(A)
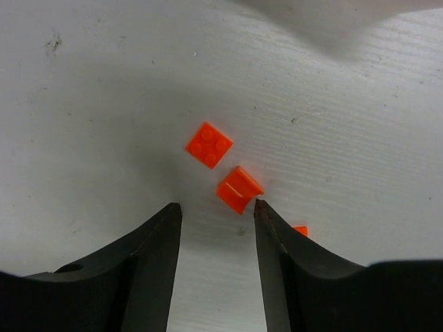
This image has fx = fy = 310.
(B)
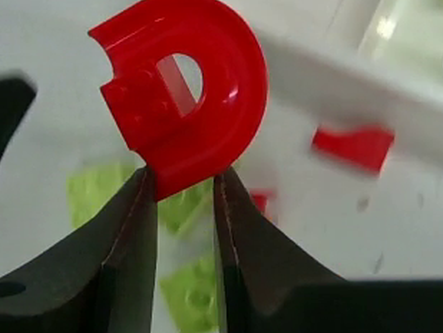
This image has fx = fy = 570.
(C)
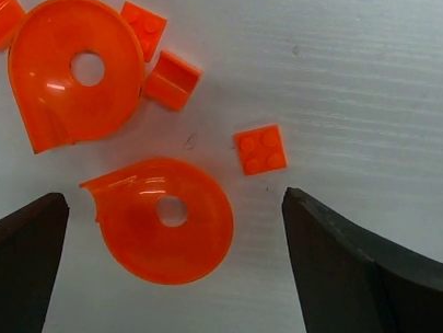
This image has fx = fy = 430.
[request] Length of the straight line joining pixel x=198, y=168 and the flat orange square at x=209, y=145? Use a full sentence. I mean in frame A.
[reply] distance from pixel x=198, y=168 to the flat orange square at x=209, y=145 is roughly 1.3 centimeters
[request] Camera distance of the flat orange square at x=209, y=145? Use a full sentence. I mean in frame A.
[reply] The camera sees the flat orange square at x=209, y=145 at a depth of 14.2 centimeters.
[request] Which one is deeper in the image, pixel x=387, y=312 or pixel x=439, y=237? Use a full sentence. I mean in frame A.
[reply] Comparing how far pixel x=439, y=237 and pixel x=387, y=312 are from the camera, the farther is pixel x=439, y=237.
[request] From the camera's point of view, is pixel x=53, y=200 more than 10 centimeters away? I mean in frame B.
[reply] yes
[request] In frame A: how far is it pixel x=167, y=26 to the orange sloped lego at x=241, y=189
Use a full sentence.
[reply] The segment joining pixel x=167, y=26 and the orange sloped lego at x=241, y=189 has a length of 7.9 centimeters.
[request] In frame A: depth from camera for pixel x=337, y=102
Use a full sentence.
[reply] Pixel x=337, y=102 is at a depth of 13.6 centimeters.
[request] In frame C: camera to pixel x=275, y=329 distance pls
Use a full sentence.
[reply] The camera depth at pixel x=275, y=329 is 18.3 centimeters.
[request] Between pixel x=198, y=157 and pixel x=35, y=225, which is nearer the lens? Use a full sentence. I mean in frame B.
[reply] In the depth comparison of pixel x=35, y=225 and pixel x=198, y=157, the closer one is pixel x=198, y=157.
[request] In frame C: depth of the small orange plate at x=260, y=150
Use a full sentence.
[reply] The z-distance from the camera to the small orange plate at x=260, y=150 is 15.9 centimeters.
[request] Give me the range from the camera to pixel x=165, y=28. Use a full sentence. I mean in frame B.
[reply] The z-distance from the camera to pixel x=165, y=28 is 13.2 centimeters.
